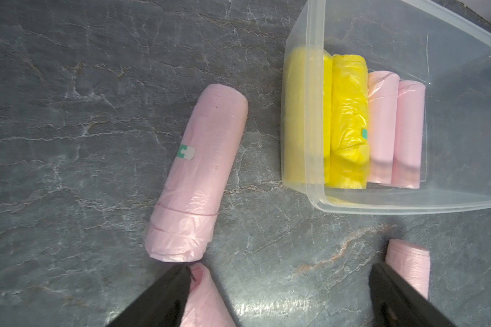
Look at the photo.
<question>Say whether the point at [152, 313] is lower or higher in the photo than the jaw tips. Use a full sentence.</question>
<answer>In the photo, the point at [152, 313] appears lower than the jaw tips.</answer>
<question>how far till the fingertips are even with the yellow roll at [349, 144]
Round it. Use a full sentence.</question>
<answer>For the fingertips to be even with the yellow roll at [349, 144], the arm must advance 14cm.</answer>
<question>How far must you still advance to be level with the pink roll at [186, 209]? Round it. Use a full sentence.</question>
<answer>To be level with the pink roll at [186, 209], the gripper must still advance 6cm.</answer>
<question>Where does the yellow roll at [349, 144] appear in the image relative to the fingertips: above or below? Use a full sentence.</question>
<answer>The yellow roll at [349, 144] appears above the fingertips in the image.</answer>
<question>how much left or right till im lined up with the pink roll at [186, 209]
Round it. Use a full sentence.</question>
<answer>In the left-right direction, the pink roll at [186, 209] is displaced from the claw by 7cm to the left.</answer>
